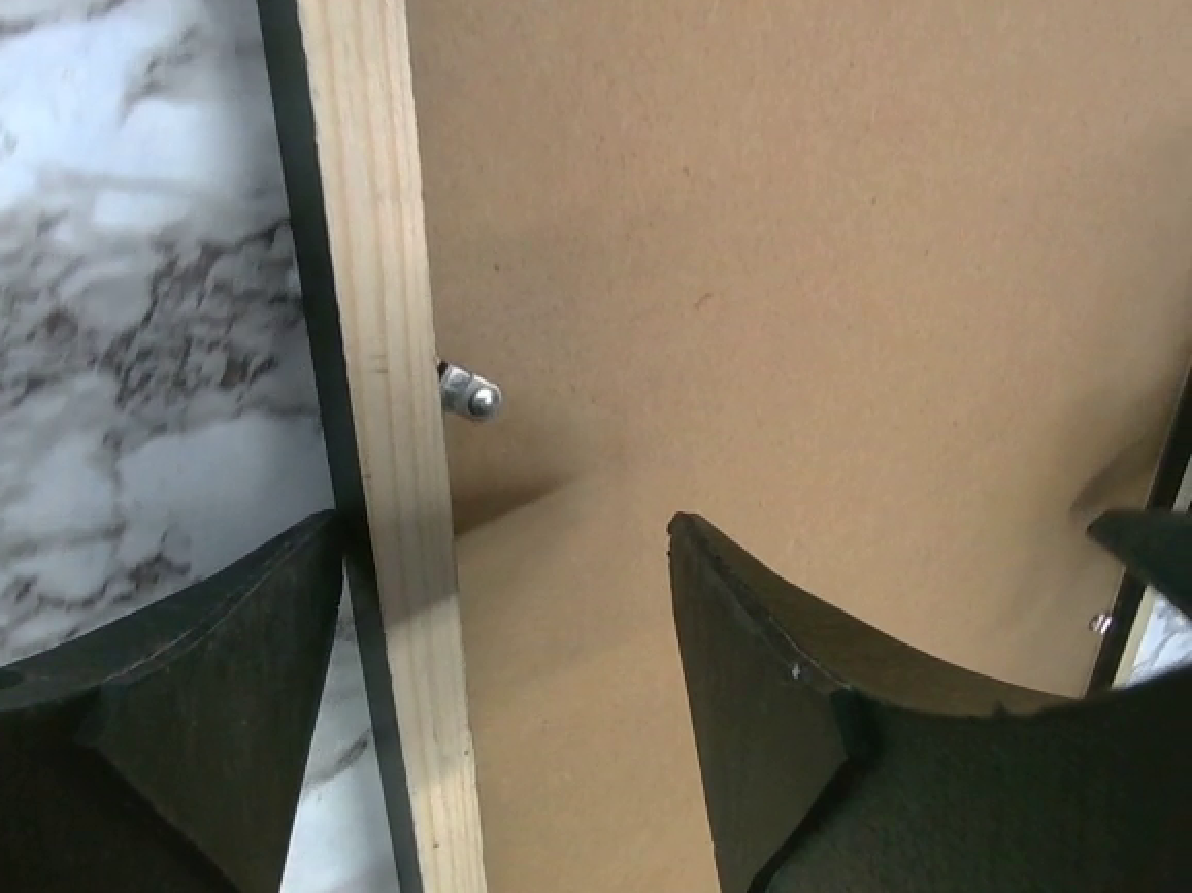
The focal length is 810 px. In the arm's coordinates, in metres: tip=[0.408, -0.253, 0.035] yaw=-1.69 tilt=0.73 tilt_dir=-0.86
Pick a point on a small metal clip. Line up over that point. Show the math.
Small metal clip: pixel (471, 397)
Spot straight below the gripper: (461, 496)
Offset right in the image: about 0.001 m
Offset up in the image: about 0.021 m
Image right, in the arm's axes = (cos(yaw), sin(yaw)) = (cos(-1.69), sin(-1.69)) = (-0.119, -0.993)
Image up, in the arm's axes = (-sin(yaw), cos(yaw)) = (0.993, -0.119)
Move = offset right * image right + offset up * image up = 0.001 * (-0.119, -0.993) + 0.021 * (0.993, -0.119) = (0.021, -0.003) m
Goal = tip + move = (0.408, -0.253) + (0.021, -0.003) = (0.429, -0.256) m
Distance to move = sqrt(0.021^2 + (-0.003)^2) = 0.021 m
Already lined up (within 0.02 m)? 0.021 >= 0.02, so no
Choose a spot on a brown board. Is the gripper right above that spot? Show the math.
Brown board: pixel (809, 213)
Spot straight below the gripper: (461, 496)
Offset right in the image: about 0.089 m
Offset up in the image: about 0.051 m
Image right, in the arm's axes = (cos(yaw), sin(yaw)) = (cos(-1.69), sin(-1.69)) = (-0.119, -0.993)
Image up, in the arm's axes = (-sin(yaw), cos(yaw)) = (0.993, -0.119)
Move = offset right * image right + offset up * image up = 0.089 * (-0.119, -0.993) + 0.051 * (0.993, -0.119) = (0.040, -0.094) m
Goal = tip + move = (0.408, -0.253) + (0.040, -0.094) = (0.448, -0.347) m
Distance to move = sqrt(0.040^2 + (-0.094)^2) = 0.102 m
Lined up (within 0.02 m)? 0.102 >= 0.02, so no
